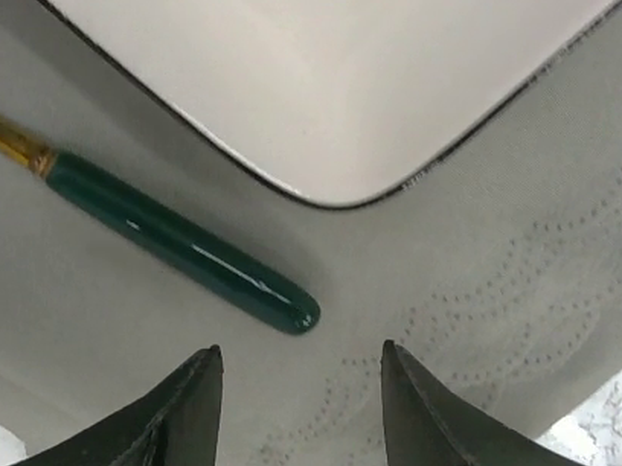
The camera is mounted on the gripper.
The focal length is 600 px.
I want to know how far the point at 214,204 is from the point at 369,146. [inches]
2 inches
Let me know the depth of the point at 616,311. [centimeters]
18 centimeters
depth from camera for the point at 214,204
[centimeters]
16 centimeters
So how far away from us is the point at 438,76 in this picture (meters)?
0.12 meters
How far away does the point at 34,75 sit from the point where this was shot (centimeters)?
14 centimeters
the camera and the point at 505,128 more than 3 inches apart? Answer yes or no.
yes
